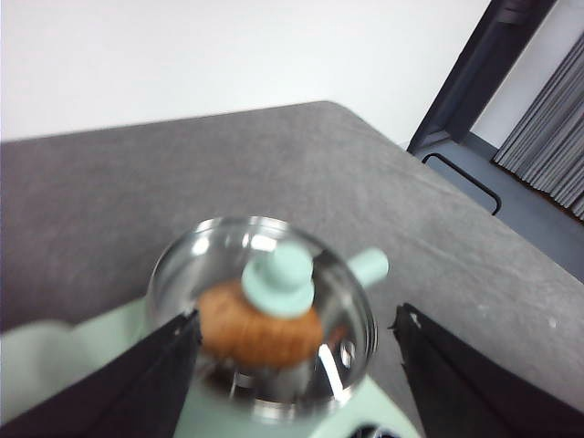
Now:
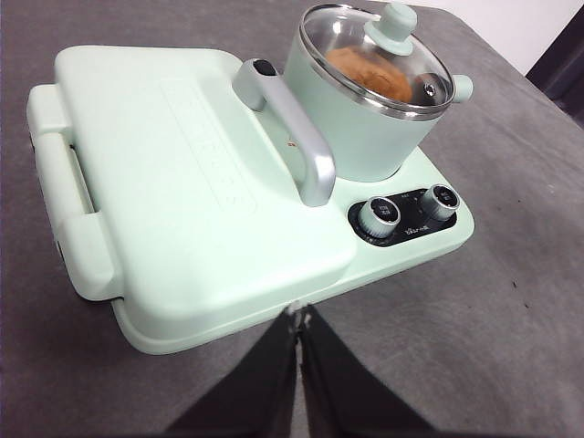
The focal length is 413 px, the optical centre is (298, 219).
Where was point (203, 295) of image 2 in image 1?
out of view
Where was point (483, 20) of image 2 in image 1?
[368, 99]
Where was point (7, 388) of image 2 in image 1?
out of view
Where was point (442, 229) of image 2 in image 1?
out of view
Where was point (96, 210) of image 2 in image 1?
out of view
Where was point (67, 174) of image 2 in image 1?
out of view
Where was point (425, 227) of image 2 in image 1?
out of view
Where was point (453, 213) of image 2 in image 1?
out of view
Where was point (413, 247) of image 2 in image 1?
out of view
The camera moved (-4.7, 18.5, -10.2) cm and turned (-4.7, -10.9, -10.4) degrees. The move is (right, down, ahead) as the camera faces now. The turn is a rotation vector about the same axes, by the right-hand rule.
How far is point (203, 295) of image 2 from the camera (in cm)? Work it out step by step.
In image 1: out of view, so can't triangulate
Depth by eye ~ 24.2 cm
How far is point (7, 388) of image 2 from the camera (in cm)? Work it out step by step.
In image 1: out of view, so can't triangulate
Depth by eye ~ 25.5 cm
